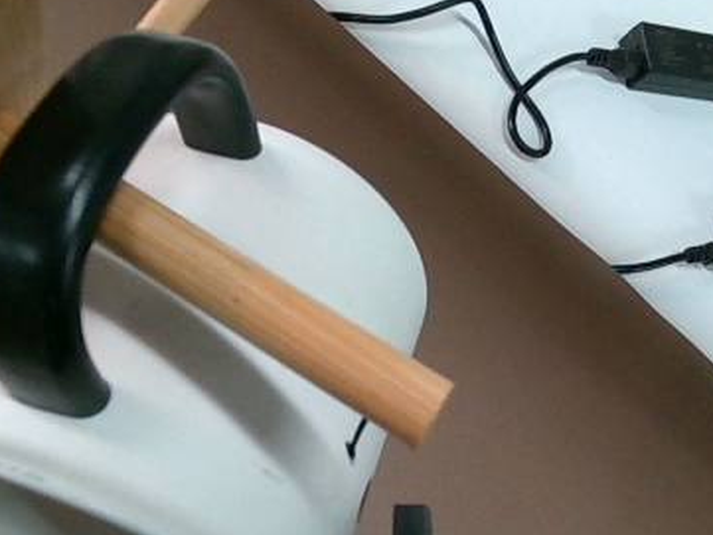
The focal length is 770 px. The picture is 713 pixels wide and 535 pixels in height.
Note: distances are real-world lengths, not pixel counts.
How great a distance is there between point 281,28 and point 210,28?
0.045 metres

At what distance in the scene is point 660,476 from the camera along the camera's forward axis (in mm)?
492

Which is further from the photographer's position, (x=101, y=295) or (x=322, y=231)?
(x=322, y=231)

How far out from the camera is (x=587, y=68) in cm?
58.2

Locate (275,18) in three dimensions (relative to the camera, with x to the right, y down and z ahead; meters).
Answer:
(-0.051, -0.158, 0.488)

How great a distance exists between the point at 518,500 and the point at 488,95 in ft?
0.910

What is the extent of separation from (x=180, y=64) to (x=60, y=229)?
0.032 metres

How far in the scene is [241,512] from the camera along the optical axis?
0.119 meters

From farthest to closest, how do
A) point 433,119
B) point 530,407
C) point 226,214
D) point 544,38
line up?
point 544,38 → point 433,119 → point 530,407 → point 226,214

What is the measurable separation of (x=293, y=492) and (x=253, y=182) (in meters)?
0.058

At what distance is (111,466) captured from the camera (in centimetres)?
11.1

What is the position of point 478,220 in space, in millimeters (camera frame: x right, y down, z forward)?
(80, -31, 498)

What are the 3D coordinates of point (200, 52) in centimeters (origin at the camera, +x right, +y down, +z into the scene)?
(-2.3, -3.2, 11.4)

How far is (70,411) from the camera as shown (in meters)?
0.111

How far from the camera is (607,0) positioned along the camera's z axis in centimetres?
60.6

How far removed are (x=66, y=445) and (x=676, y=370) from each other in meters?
0.488

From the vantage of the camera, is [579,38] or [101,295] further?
[579,38]

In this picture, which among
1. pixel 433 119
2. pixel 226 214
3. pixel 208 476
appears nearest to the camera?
pixel 208 476

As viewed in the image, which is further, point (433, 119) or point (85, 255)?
point (433, 119)

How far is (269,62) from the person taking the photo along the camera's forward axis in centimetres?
47.9

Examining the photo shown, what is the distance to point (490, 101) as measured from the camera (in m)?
0.543

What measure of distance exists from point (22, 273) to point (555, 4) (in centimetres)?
56.9

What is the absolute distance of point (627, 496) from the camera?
0.480m
